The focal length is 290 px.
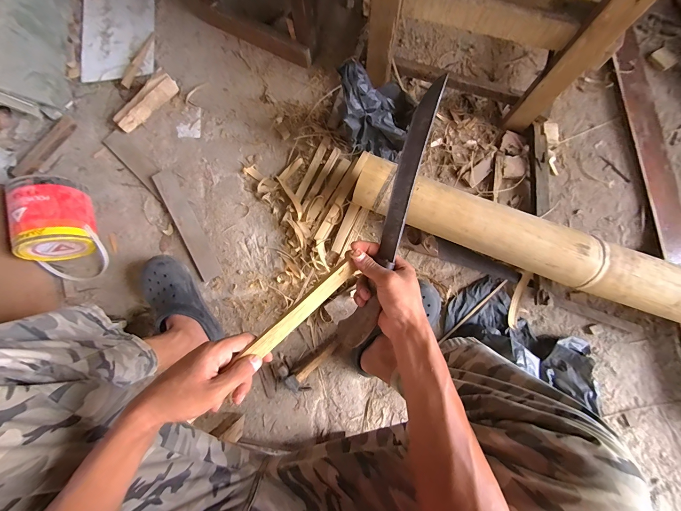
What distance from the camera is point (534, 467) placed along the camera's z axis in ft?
0.97

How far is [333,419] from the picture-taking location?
2.372 ft

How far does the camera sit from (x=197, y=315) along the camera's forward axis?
687mm

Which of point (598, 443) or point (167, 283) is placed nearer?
point (598, 443)

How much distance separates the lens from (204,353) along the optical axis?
324 millimetres

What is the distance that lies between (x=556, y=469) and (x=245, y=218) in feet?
2.46

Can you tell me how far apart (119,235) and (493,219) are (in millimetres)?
920

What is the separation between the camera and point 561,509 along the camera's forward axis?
27.0cm

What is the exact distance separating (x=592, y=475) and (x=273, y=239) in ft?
2.27

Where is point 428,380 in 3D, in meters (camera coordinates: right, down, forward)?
(0.098, 0.139, 0.326)

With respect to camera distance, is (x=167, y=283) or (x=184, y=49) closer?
(x=167, y=283)

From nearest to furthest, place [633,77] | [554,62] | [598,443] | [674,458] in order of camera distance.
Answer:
1. [598,443]
2. [554,62]
3. [674,458]
4. [633,77]

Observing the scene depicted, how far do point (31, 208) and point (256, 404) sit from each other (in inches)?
26.59

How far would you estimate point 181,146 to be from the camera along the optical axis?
0.83 meters

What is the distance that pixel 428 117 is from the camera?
1.166 feet

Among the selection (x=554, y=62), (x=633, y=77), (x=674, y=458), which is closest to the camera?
(x=554, y=62)

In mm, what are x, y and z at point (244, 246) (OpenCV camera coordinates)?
(-253, -23, 771)

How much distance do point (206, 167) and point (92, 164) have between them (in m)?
0.32

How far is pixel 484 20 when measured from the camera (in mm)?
582

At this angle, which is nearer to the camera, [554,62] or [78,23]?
[554,62]

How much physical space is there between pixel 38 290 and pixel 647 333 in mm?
1497

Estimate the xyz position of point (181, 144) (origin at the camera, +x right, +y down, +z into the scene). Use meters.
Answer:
(-0.451, -0.315, 0.831)

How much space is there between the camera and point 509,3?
54.8cm
